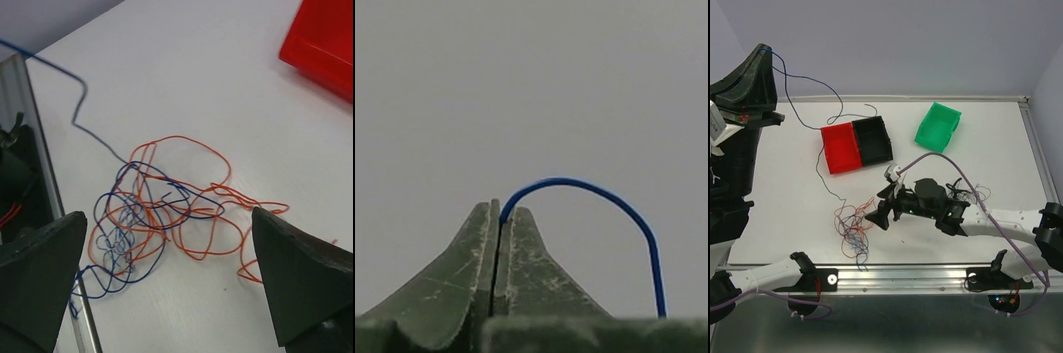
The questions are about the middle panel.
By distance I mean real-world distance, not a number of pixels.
the spot at (404, 129) / the spot at (536, 276) distance:
633 millimeters
farther one between the spot at (681, 125) and the spot at (575, 315):
the spot at (681, 125)
lens-to-spot at (370, 125) distance:
690 millimeters
the spot at (404, 129) camera distance:
702 millimeters
range to the spot at (650, 15):
782 millimeters
deeper object, the spot at (398, 200) vs the spot at (536, 276):
the spot at (398, 200)
